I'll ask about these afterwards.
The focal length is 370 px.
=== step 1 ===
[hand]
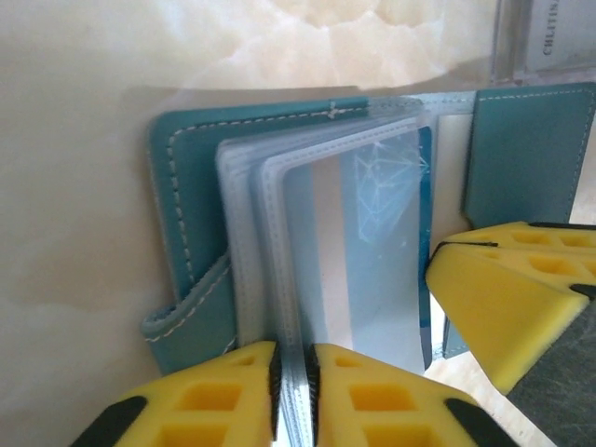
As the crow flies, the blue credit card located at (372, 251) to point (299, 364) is 0.03 m.
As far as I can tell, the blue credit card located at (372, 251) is 0.10 m from the camera.
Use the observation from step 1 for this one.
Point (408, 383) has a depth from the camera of 0.07 m.
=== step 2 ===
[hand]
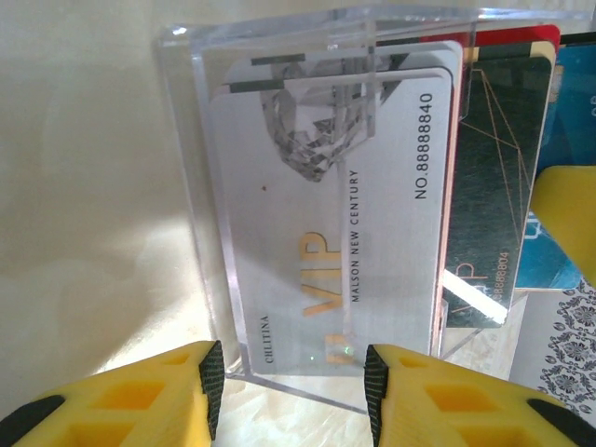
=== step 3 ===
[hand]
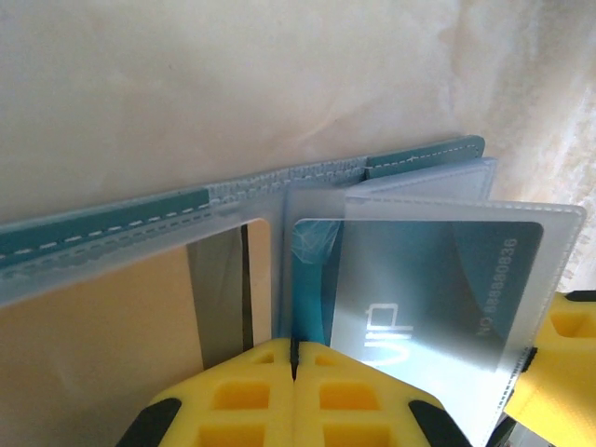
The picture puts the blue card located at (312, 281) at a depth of 0.08 m.
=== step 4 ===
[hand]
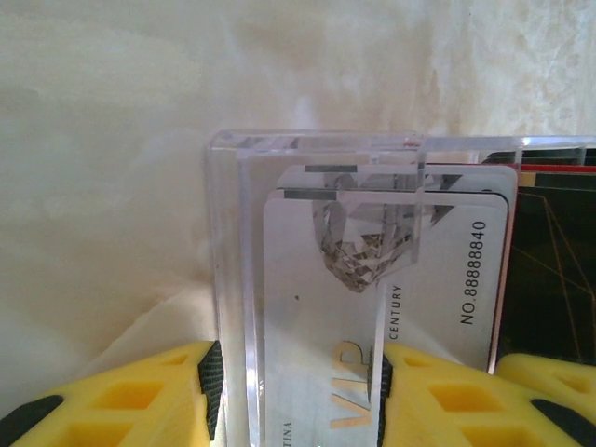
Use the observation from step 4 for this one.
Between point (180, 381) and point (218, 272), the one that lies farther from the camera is point (218, 272).
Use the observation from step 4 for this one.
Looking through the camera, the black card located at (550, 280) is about 0.09 m away.
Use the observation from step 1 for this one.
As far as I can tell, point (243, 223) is 0.08 m from the camera.
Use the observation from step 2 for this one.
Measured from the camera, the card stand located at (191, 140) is 0.10 m away.
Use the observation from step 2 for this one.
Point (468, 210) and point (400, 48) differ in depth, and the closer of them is point (400, 48).
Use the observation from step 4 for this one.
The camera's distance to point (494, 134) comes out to 0.20 m.
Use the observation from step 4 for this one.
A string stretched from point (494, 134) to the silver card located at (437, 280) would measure 0.15 m.
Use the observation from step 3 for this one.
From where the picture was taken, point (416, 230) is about 0.08 m away.
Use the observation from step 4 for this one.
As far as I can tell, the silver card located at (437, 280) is 0.09 m from the camera.
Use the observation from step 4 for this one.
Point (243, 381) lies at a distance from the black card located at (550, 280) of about 0.09 m.
